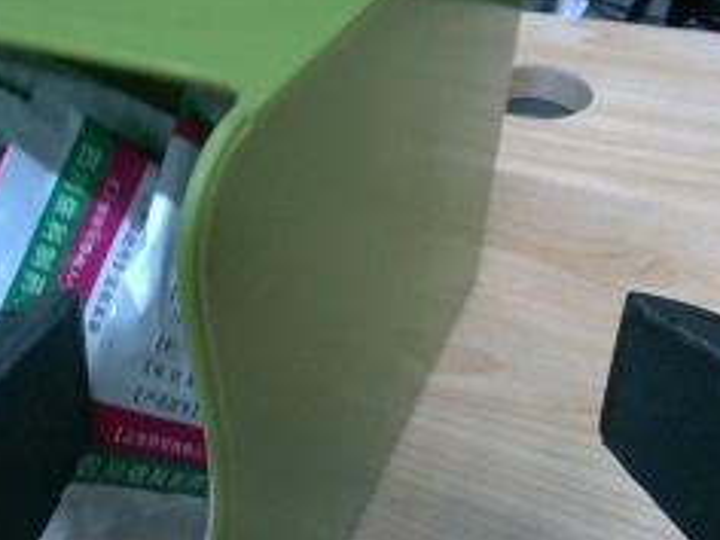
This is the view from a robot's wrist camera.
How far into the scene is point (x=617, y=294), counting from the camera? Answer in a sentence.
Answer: From where the picture was taken, point (x=617, y=294) is about 0.224 meters away.
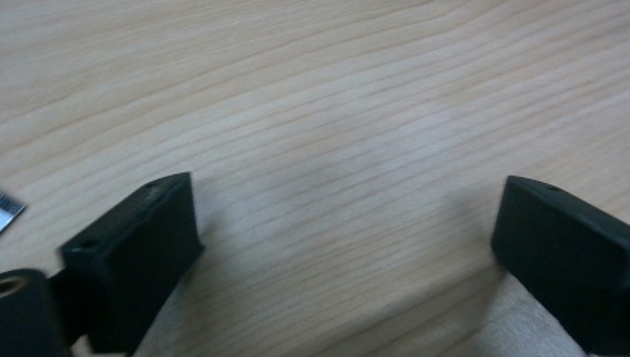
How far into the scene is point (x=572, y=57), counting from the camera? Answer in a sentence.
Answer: From where the picture was taken, point (x=572, y=57) is about 0.129 meters away.
